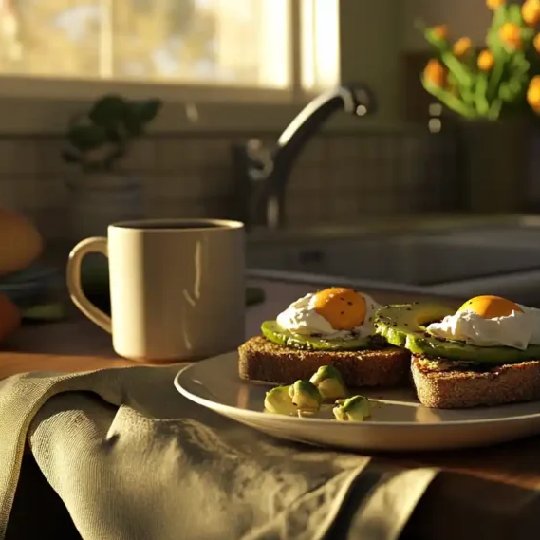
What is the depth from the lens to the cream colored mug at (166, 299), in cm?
96.5
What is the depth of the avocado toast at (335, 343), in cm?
83.1
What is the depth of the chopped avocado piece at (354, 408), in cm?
71.4
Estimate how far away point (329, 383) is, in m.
0.766
